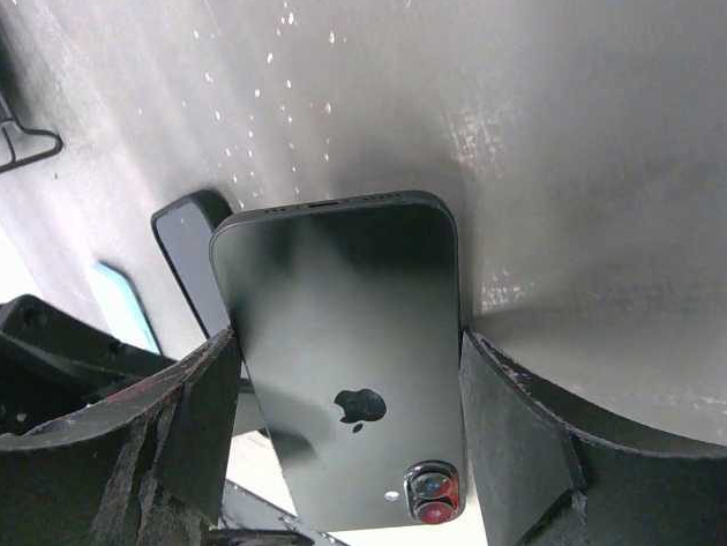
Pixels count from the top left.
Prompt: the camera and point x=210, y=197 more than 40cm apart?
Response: no

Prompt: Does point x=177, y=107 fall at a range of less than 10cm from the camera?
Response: no

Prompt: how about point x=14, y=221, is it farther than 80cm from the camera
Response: no

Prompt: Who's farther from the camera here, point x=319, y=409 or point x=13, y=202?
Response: Point x=13, y=202 is farther.

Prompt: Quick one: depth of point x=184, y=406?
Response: Looks like 9.4cm.

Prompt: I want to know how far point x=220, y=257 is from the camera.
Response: Looks like 13.0cm.

